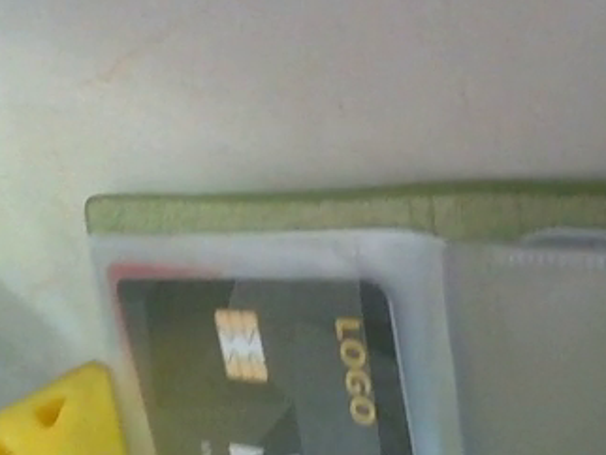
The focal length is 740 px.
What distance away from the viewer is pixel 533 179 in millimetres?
89

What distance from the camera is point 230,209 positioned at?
0.404 ft

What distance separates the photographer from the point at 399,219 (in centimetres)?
10.1

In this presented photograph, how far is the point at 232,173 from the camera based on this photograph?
4.82 inches

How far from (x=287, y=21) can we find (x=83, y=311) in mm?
87

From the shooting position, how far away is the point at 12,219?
6.81 inches

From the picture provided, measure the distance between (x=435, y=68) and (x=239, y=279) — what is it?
51mm

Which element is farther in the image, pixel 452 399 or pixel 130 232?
pixel 130 232

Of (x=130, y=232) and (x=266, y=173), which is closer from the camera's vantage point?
(x=266, y=173)

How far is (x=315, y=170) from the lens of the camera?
0.363 feet

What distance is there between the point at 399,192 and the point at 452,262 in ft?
0.039

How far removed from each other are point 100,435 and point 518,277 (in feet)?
0.273

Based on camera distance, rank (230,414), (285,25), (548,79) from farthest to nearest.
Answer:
1. (230,414)
2. (285,25)
3. (548,79)

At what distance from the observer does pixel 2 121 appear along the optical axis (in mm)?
164

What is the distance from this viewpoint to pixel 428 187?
0.324 ft

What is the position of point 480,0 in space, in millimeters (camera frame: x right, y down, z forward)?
(21, -27, 88)

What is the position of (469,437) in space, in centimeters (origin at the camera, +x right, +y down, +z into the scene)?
(2.4, 3.0, 10.3)

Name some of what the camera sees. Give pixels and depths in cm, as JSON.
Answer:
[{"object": "black credit card", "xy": [268, 388], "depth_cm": 12.8}]
